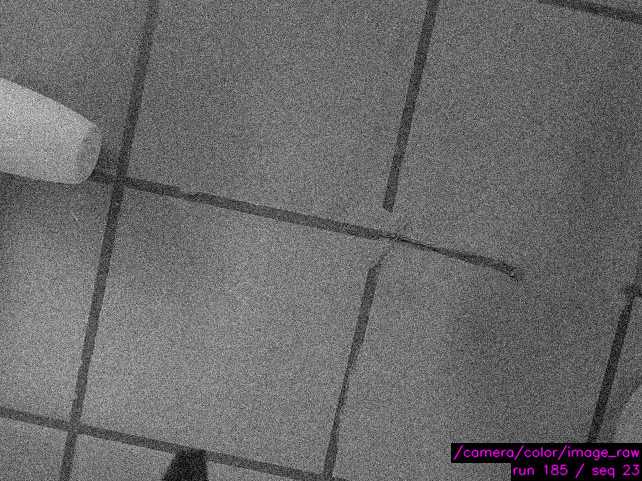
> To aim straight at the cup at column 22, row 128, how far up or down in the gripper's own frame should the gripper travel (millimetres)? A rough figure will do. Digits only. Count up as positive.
+130
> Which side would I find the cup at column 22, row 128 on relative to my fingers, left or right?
left
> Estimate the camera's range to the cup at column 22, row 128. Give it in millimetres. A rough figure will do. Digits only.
440
